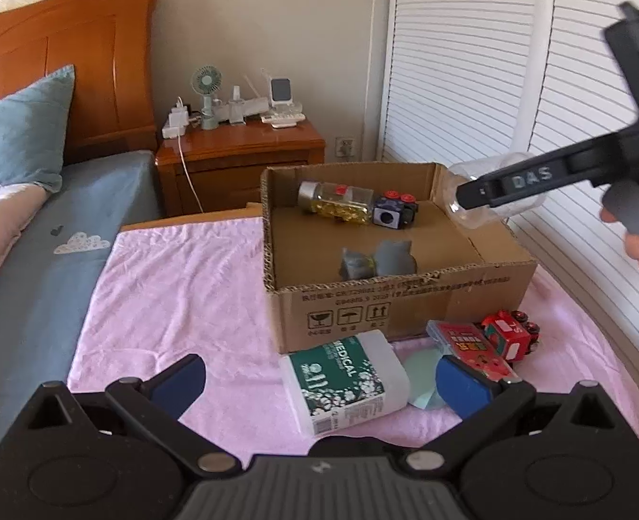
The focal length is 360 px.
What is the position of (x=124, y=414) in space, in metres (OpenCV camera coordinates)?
(-0.049, 0.038, 0.072)

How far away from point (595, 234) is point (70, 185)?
3.900 feet

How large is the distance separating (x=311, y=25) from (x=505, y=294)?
1.179 meters

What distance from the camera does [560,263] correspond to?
559 millimetres

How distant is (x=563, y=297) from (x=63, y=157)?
1292 mm

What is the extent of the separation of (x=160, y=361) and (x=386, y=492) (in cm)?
28.6

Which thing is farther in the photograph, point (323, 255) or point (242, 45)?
point (242, 45)

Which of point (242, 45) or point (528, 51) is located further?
point (242, 45)

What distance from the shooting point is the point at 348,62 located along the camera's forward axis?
1.183 metres

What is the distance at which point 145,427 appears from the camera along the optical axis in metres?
0.067

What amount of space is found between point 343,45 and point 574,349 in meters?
1.235

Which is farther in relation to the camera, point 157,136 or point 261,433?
point 157,136

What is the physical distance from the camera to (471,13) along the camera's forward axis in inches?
26.16

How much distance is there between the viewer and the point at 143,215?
30.46 inches

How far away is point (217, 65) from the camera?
3.494ft

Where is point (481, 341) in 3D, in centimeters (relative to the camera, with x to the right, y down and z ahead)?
(14.5, 7.1, 28.7)

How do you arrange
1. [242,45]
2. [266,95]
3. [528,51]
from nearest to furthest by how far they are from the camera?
[528,51] < [242,45] < [266,95]

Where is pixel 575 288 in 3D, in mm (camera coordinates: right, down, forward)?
(468, 48, 523)

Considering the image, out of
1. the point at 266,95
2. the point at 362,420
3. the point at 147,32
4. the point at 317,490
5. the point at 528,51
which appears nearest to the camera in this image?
the point at 317,490

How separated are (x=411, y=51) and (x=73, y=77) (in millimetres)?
1080

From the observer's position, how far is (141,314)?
330mm

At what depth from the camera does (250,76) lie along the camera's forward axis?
1.124m

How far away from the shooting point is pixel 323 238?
41.8 centimetres
